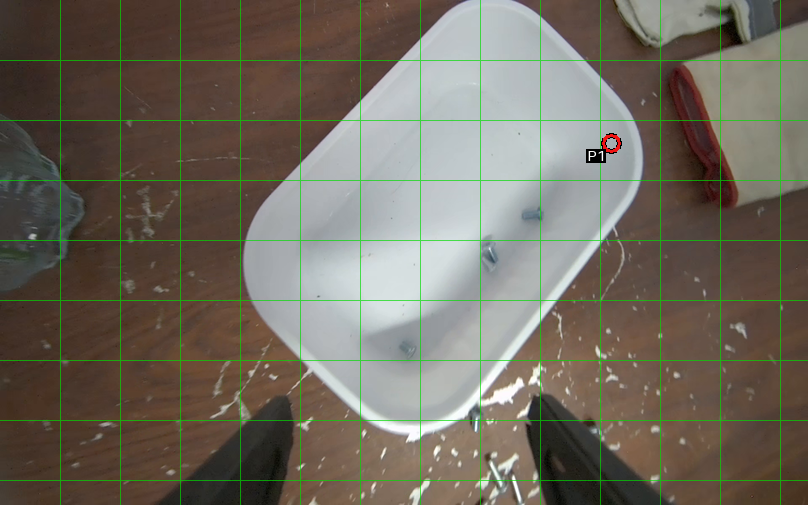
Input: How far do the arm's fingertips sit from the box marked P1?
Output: I'd put it at 207 mm.
